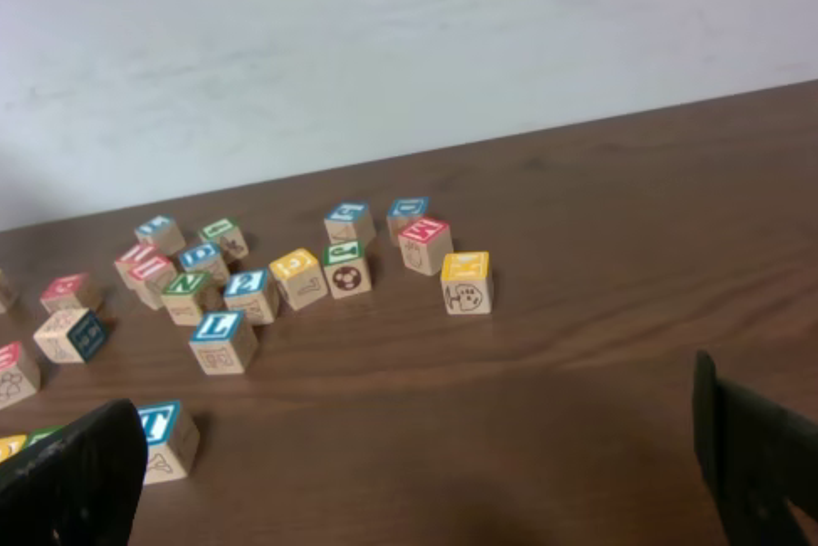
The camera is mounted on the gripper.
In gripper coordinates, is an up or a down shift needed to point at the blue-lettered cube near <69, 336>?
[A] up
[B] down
B
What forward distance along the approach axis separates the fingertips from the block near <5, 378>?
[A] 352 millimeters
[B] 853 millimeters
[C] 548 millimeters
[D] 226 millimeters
D
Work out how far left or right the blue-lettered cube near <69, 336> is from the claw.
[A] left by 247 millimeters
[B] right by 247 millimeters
A
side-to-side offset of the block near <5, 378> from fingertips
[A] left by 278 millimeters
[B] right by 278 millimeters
A
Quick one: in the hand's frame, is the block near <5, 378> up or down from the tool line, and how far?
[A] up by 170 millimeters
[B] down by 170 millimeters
B
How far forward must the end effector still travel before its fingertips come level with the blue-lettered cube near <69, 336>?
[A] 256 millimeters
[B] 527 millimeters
A
